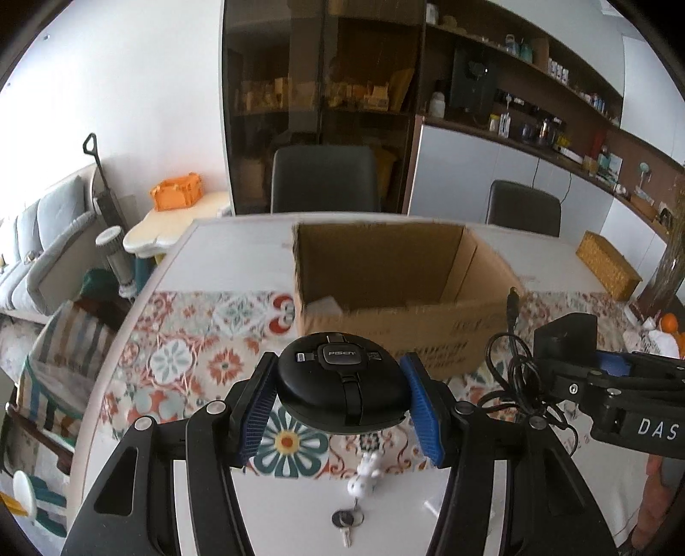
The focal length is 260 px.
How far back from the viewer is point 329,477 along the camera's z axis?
0.744ft

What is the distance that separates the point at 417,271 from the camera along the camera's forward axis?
0.369 m

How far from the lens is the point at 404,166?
43.42 inches

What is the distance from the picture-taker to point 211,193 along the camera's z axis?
1.422 metres

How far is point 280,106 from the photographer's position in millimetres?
932

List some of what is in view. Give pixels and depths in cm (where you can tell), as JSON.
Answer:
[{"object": "open cardboard box", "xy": [410, 329], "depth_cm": 22.0}, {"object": "round black PISEN charger hub", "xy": [342, 385], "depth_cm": 9.6}, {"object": "white table", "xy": [274, 509], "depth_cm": 19.4}, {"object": "wicker box", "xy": [607, 265]}, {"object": "white figure charm", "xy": [355, 492], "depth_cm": 19.7}]

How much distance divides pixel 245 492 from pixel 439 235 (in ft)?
1.286

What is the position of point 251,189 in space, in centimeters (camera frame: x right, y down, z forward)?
(-43.8, -50.5, 119.3)

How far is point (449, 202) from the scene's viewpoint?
42.91 inches

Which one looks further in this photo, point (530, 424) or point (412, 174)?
point (412, 174)

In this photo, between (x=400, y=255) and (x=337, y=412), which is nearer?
(x=337, y=412)

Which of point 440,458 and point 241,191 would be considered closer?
point 440,458

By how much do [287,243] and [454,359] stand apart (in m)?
0.408

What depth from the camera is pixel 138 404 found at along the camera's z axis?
0.256 m

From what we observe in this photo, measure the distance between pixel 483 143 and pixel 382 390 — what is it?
1.216 metres

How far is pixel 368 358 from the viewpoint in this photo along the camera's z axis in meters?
0.108

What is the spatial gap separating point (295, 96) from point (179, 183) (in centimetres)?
86.9

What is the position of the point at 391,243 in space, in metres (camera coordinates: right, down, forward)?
(0.067, -0.061, 0.330)
